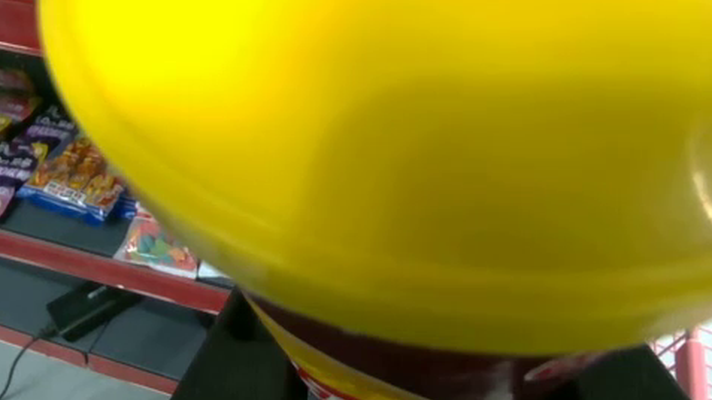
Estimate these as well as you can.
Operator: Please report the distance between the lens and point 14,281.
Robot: 112 centimeters
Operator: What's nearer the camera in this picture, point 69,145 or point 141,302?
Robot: point 69,145
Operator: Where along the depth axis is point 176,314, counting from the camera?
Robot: 108 centimeters
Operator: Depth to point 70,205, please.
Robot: 74 centimeters
